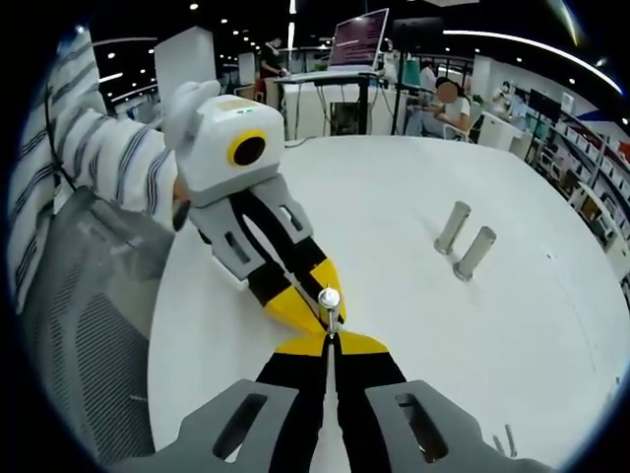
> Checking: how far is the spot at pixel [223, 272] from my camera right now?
Close to 206 mm.
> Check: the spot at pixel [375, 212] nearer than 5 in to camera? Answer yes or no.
No.
